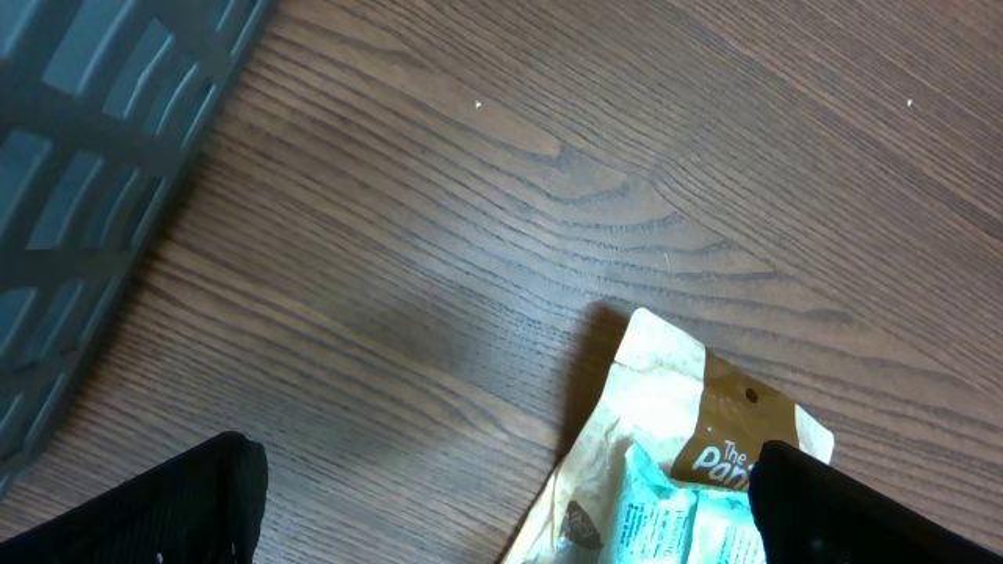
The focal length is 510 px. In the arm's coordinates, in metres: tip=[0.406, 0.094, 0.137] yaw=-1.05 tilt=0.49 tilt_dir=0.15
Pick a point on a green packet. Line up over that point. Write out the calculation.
Green packet: pixel (680, 524)
Where the gripper would land: (441, 352)
Error right in the picture: about 0.089 m
Error up in the picture: about -0.060 m
Picture right, in the arm's axes = (cos(yaw), sin(yaw)) = (cos(-1.05), sin(-1.05)) = (0.498, -0.867)
Picture up, in the arm's axes = (-sin(yaw), cos(yaw)) = (0.867, 0.498)
Move = error right * picture right + error up * picture up = 0.089 * (0.498, -0.867) + (-0.060) * (0.867, 0.498) = (-0.008, -0.107) m
New position = tip + move = (0.406, 0.094) + (-0.008, -0.107) = (0.398, -0.013) m
Length of the move = sqrt((-0.008)^2 + (-0.107)^2) = 0.107 m
Already lined up (within 0.02 m)? 0.107 >= 0.02, so no
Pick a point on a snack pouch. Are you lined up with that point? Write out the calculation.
Snack pouch: pixel (680, 406)
Where the gripper would land: (441, 352)
Error right in the picture: about 0.099 m
Error up in the picture: about -0.020 m
Picture right, in the arm's axes = (cos(yaw), sin(yaw)) = (cos(-1.05), sin(-1.05)) = (0.498, -0.867)
Picture up, in the arm's axes = (-sin(yaw), cos(yaw)) = (0.867, 0.498)
Move = error right * picture right + error up * picture up = 0.099 * (0.498, -0.867) + (-0.020) * (0.867, 0.498) = (0.032, -0.096) m
New position = tip + move = (0.406, 0.094) + (0.032, -0.096) = (0.438, -0.002) m
Length of the move = sqrt(0.032^2 + (-0.096)^2) = 0.101 m
Lined up (within 0.02 m)? 0.101 >= 0.02, so no
